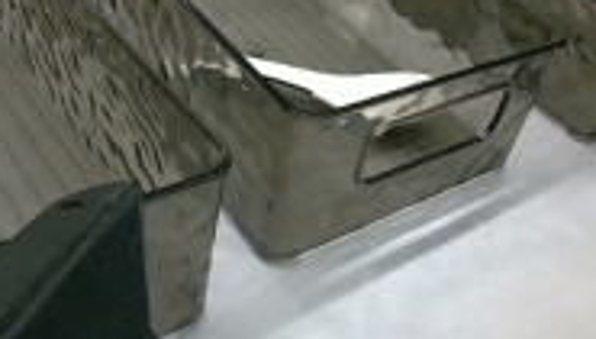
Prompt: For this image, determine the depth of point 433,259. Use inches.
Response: 11.8 inches

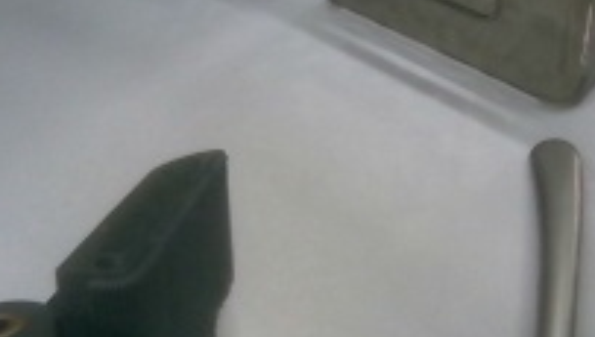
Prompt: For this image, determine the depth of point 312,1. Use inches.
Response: 13.4 inches

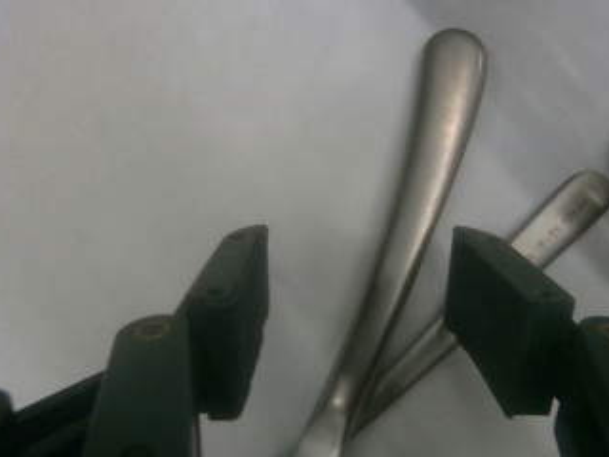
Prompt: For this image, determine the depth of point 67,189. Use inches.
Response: 5.1 inches

